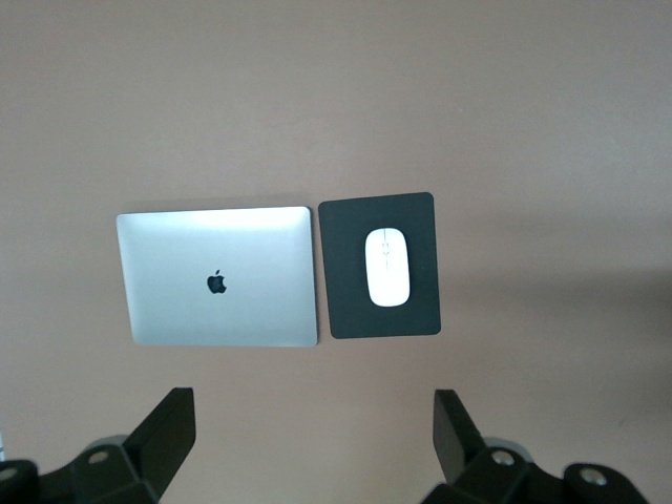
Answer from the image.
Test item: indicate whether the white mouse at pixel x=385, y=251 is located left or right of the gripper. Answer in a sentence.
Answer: To center on the white mouse at pixel x=385, y=251, the arm must translate right.
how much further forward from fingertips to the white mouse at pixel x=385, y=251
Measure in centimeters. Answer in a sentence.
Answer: Looking down the gripper's axis, the fingertips are behind the white mouse at pixel x=385, y=251 by 40.9 centimeters.
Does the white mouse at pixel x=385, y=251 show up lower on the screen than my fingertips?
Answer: No.
